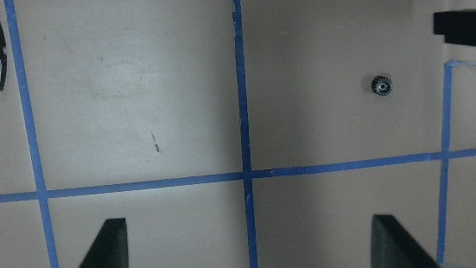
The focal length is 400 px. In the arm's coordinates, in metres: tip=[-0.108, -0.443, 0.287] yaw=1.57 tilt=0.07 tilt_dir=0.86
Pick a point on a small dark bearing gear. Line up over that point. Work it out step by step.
Small dark bearing gear: pixel (381, 84)
Going straight down, the gripper lands at: (213, 89)
Offset right in the image ≈ 0.192 m
Offset up in the image ≈ 0.002 m
Image right, in the arm's axes = (cos(yaw), sin(yaw)) = (cos(1.57), sin(1.57)) = (0.001, 1.000)
Image up, in the arm's axes = (-sin(yaw), cos(yaw)) = (-1.000, 0.001)
Move = offset right × image right + offset up × image up = 0.192 × (0.001, 1.000) + 0.002 × (-1.000, 0.001) = (-0.002, 0.192) m
Target = tip + move = (-0.108, -0.443) + (-0.002, 0.192) = (-0.110, -0.251) m
Length of the move = √((-0.002)² + 0.192²) = 0.192 m
Lined up to begin with (within 0.02 m)? 0.192 ≥ 0.02, so no
